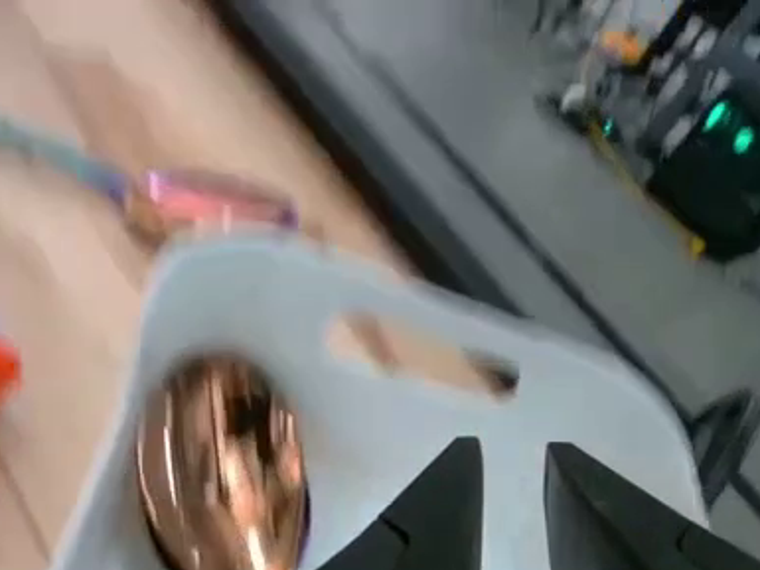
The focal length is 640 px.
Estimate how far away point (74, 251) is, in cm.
22.1
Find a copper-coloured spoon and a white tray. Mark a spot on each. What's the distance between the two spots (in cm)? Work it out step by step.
Copper-coloured spoon: at (222, 474), depth ≈ 15.2 cm
White tray: at (251, 294), depth ≈ 15.5 cm
Difference in the image plane ≈ 4.3 cm
Depth difference = 15.5 − 15.2 = 0.3 cm
Total distance = √(difference in the image plane² + depth difference²) = √(4.3² + 0.3²) = 4.3 cm
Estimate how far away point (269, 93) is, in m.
0.330
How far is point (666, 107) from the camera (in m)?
2.763
